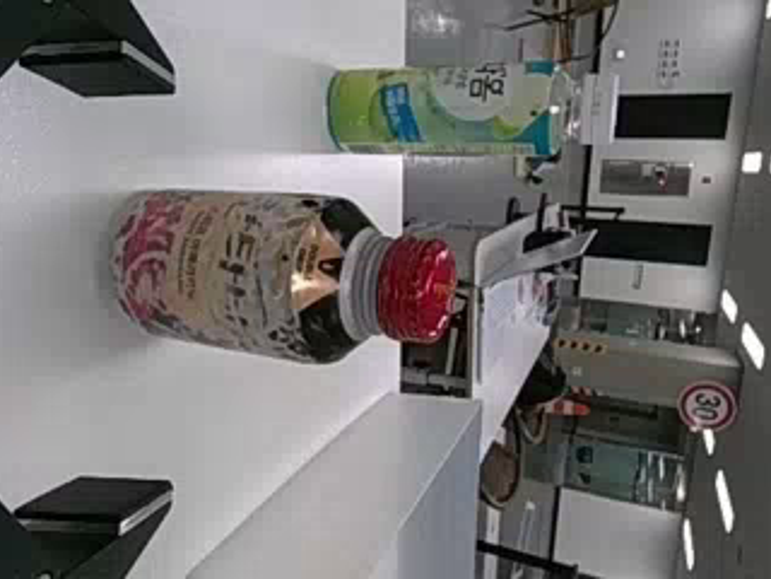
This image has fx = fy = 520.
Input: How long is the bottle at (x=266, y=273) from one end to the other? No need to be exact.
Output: 5 inches
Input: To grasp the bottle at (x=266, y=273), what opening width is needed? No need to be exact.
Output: 2 inches
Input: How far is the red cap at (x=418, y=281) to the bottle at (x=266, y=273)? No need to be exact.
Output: 2 inches
